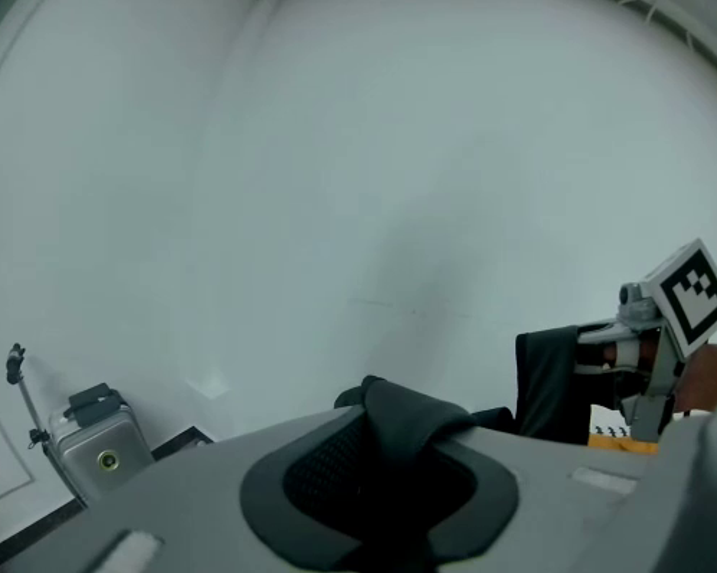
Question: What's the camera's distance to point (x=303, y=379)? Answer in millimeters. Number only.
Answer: 766

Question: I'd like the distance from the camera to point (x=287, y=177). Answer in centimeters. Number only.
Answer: 73.2

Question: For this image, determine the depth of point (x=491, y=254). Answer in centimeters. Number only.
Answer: 54.0

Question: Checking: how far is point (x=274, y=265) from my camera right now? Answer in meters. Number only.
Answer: 0.768

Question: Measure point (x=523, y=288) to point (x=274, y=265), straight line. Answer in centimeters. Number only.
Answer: 81.0

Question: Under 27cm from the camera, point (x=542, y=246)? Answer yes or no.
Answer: no

